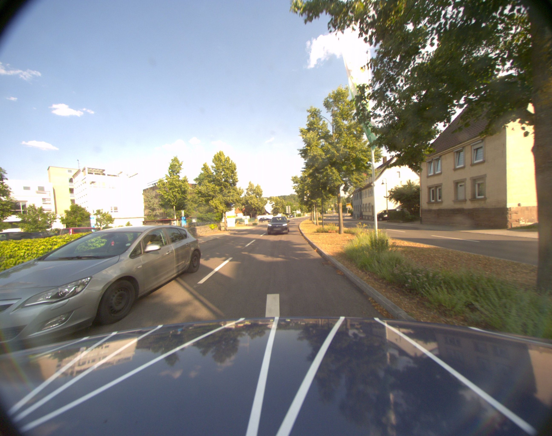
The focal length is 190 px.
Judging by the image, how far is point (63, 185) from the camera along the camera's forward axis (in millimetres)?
61136

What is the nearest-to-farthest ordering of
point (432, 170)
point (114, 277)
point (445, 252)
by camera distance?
point (114, 277), point (445, 252), point (432, 170)

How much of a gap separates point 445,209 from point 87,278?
2497 centimetres

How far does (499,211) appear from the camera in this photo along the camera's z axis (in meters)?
13.8

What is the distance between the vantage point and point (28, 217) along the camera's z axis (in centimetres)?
3062

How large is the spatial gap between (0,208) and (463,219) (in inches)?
1244

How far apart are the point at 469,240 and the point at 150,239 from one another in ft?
51.2

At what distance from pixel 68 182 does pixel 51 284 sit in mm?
88167

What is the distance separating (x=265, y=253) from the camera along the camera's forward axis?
907 centimetres

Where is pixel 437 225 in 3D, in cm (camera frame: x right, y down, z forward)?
(1647, 58, 1996)

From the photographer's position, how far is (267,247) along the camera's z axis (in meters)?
11.0

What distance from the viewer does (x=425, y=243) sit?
34.0 feet

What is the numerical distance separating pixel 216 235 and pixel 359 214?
129 feet

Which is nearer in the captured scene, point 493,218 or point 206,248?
point 206,248

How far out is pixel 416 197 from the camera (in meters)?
27.2

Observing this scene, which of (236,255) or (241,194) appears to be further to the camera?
(241,194)

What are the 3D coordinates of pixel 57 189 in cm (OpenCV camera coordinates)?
(-6827, -952, 6028)

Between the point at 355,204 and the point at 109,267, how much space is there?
5601 cm

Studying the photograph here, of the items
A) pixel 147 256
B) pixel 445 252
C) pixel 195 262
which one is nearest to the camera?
pixel 147 256

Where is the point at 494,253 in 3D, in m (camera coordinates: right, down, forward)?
(8.53, 1.31, 7.61)

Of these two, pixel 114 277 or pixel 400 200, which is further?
pixel 400 200

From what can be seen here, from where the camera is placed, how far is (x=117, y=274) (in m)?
3.10

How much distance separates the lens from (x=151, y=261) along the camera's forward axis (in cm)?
387
